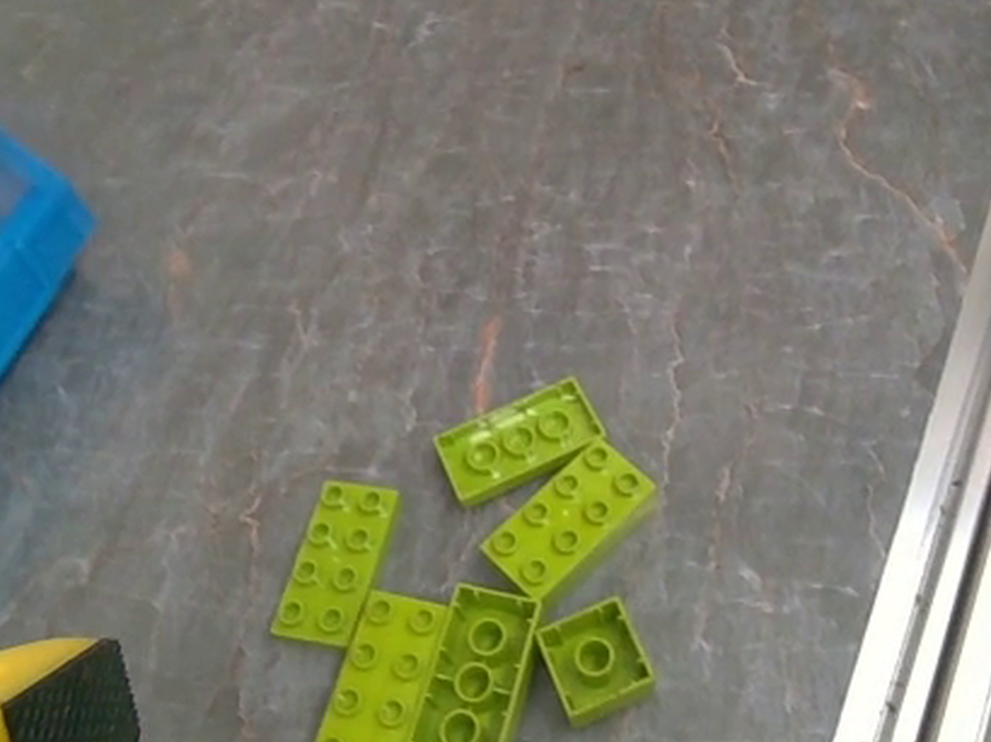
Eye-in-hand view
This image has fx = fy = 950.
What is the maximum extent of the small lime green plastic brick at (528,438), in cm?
Around 6.4cm.
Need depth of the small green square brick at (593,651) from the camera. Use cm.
Around 33.4cm.
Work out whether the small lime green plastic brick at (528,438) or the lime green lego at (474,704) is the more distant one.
The small lime green plastic brick.
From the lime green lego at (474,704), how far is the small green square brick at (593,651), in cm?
Around 4.4cm.
